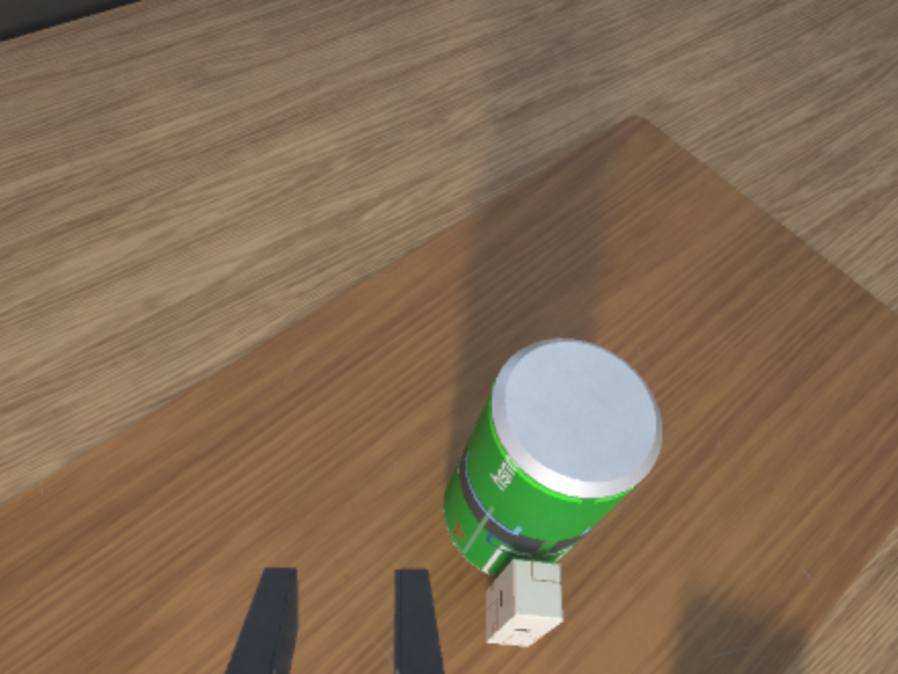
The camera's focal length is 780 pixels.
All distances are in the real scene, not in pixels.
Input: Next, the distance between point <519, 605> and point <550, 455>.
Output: 0.075 meters
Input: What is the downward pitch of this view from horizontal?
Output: 57°
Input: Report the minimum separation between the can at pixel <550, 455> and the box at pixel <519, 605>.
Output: 0.006 meters
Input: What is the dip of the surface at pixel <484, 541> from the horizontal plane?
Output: 90°
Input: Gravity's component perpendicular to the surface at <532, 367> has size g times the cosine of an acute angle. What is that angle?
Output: 1°
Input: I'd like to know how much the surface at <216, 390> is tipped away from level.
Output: 0°
